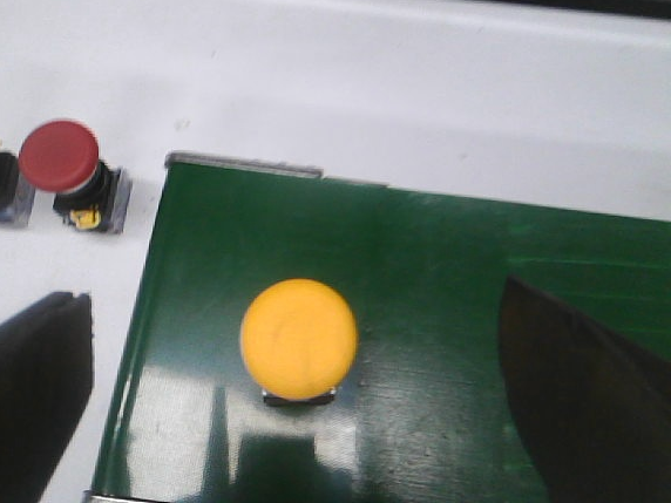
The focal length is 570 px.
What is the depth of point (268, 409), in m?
0.245
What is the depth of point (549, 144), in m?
0.363
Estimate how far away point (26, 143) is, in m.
0.283
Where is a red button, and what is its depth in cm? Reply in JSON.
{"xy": [59, 151], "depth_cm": 28.2}
